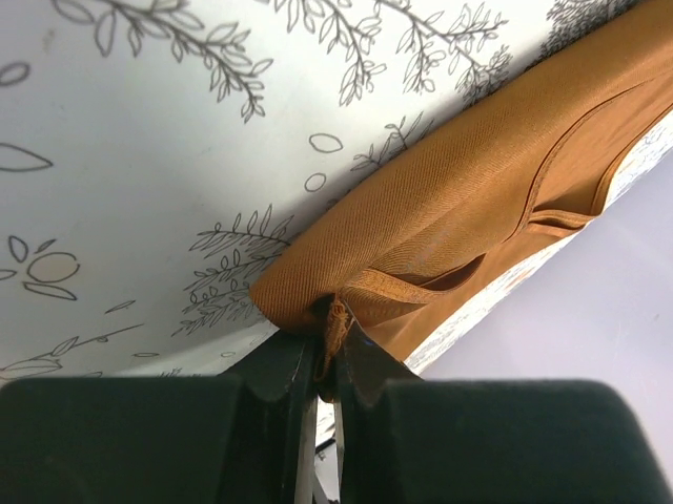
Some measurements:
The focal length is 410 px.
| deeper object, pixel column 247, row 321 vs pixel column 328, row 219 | pixel column 247, row 321 |
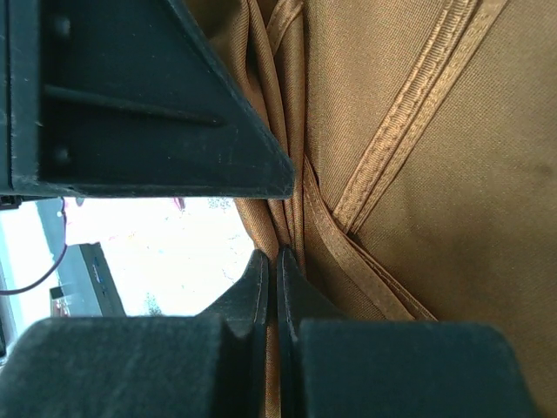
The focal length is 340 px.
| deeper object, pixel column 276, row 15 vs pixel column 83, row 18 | pixel column 276, row 15 |
